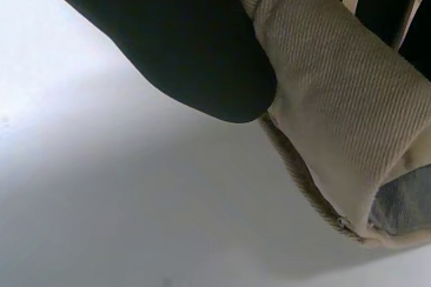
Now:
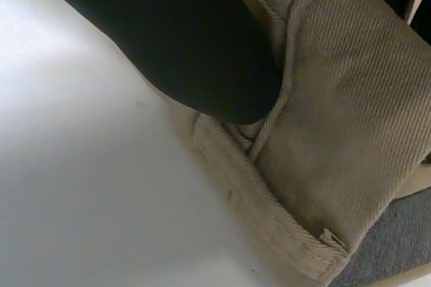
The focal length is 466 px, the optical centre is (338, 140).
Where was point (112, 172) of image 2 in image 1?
[206, 146]
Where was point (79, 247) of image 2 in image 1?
[185, 204]
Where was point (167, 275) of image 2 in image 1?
[251, 227]
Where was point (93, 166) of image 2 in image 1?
[192, 141]
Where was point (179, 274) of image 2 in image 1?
[260, 227]
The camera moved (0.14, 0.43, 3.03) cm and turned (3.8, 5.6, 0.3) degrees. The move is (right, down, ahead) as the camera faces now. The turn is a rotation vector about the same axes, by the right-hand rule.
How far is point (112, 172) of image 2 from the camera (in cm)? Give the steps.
Match in image 1: (206, 146)
Lens distortion: small
With the camera's turn undone = (206, 146) rotated by (-3.8, -5.6, -0.3) degrees = (155, 179)
Shift in x = 155 - 112 = 43 px
Pixels from centre = 155 - 338 = -183 px
Depth = (focal length × move right - pixels from centre × move ahead) / shift = (466 × 0.14 - (-183) × 3.03) / 43 = (65.24 - (-554.49)) / 43 = 619.73 / 43 = 14.4 cm
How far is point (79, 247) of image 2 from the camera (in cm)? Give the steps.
Match in image 1: (185, 204)
Lens distortion: small
With the camera's turn undone = (185, 204) rotated by (-3.8, -5.6, -0.3) degrees = (131, 240)
Shift in x = 131 - 79 = 52 px
Pixels from centre = 131 - 338 = -207 px
Depth = (focal length × move right - pixels from centre × move ahead) / shift = (466 × 0.14 - (-207) × 3.03) / 52 = (65.24 - (-627.21)) / 52 = 692.45 / 52 = 13.3 cm
